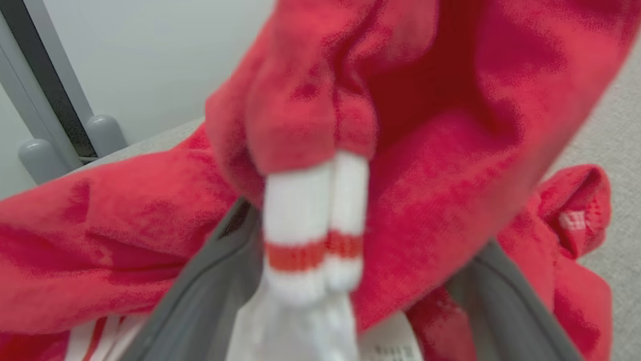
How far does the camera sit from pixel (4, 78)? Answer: 0.461 meters
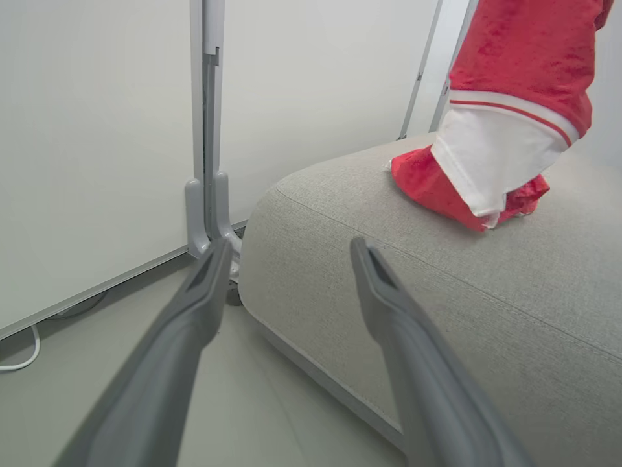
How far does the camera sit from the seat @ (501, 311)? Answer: 0.307 meters
